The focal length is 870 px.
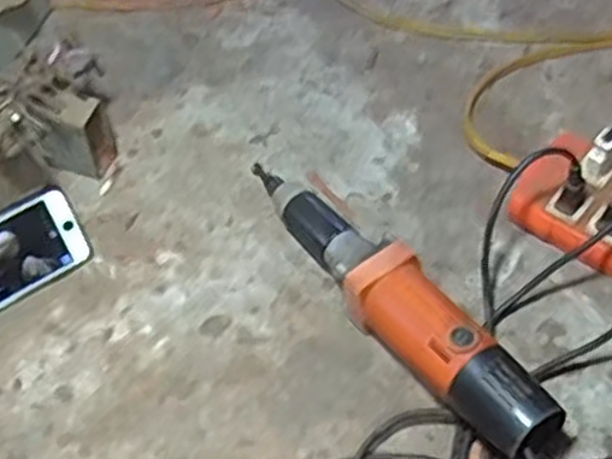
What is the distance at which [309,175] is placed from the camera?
884mm

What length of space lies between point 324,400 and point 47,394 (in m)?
0.23

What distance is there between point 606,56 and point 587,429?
44.9 cm

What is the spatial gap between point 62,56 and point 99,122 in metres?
0.07

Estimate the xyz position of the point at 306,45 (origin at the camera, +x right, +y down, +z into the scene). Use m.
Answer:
(0.001, -0.213, 1.002)

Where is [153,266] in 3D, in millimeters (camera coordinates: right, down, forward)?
(-142, 35, 809)

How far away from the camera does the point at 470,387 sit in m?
0.66

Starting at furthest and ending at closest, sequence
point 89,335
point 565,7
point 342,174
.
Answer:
point 565,7 → point 342,174 → point 89,335

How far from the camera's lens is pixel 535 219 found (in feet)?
2.69

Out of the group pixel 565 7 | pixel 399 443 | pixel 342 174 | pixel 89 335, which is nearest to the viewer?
pixel 399 443

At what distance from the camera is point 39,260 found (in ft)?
2.60

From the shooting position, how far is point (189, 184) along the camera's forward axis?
2.885ft

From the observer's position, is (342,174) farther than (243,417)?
Yes

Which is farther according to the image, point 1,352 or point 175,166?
point 175,166

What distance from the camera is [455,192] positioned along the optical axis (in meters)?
0.87

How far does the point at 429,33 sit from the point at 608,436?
0.52 meters

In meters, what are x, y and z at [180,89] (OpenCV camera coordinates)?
(-0.141, -0.157, 0.970)

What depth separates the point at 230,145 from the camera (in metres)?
0.92

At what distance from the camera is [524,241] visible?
2.717 ft

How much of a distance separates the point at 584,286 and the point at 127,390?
41.7 cm

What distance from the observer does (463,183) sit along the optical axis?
877mm

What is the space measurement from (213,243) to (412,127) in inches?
9.91

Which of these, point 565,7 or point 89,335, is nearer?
point 89,335
